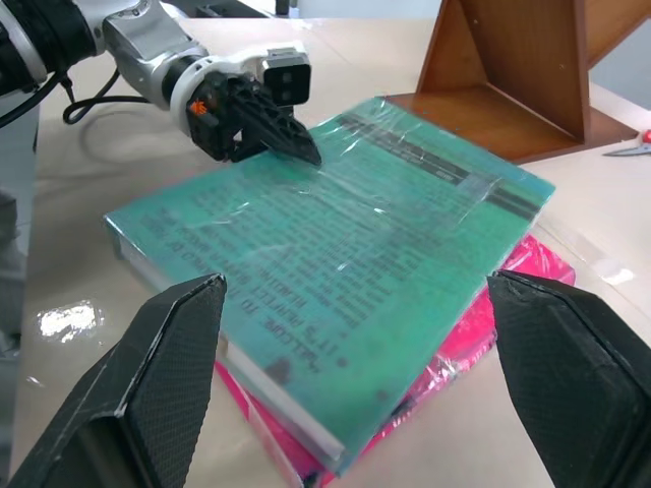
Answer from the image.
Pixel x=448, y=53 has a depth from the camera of 47 cm.
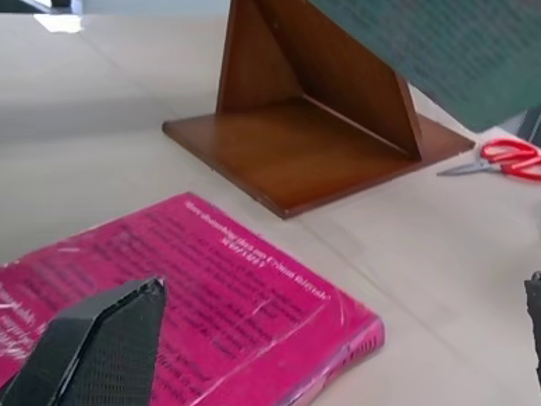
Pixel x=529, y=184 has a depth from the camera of 57 cm.
